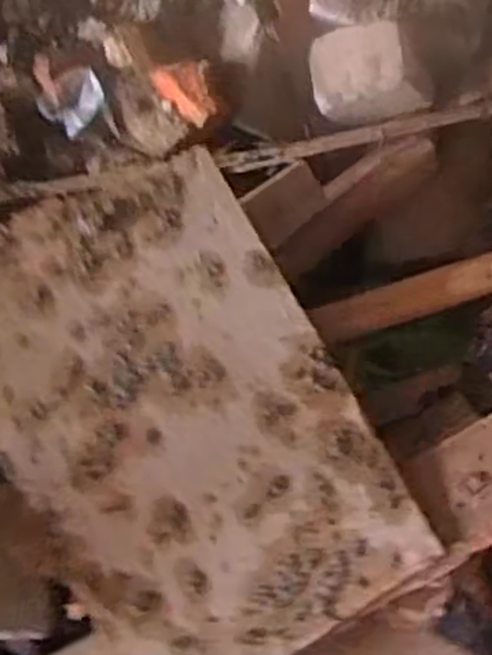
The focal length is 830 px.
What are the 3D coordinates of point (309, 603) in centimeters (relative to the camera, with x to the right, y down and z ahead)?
(6.3, 26.6, 81.0)

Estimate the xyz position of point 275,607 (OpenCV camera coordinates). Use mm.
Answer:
(29, 268, 807)

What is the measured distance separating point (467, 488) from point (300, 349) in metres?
0.221

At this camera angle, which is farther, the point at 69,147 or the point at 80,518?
the point at 69,147

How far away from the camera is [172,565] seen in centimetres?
80.1

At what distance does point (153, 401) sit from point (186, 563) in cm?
15.6

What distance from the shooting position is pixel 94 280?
0.803 metres

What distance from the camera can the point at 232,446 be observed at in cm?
81.2

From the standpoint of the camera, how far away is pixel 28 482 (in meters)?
0.800

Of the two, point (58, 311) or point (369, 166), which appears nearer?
point (58, 311)

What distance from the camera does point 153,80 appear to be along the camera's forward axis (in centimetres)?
94.0

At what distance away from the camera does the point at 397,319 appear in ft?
2.828

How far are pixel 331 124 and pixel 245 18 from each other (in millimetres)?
160

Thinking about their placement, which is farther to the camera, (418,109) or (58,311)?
(418,109)

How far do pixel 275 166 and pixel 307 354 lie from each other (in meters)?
0.248

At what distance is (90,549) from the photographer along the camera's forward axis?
802mm

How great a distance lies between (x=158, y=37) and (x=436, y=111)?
33.9 cm

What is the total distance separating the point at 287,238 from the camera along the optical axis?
0.934m

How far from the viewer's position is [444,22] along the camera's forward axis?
0.936 m

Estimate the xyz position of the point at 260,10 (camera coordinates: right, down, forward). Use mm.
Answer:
(17, -367, 940)

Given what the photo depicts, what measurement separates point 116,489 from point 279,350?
0.663 ft
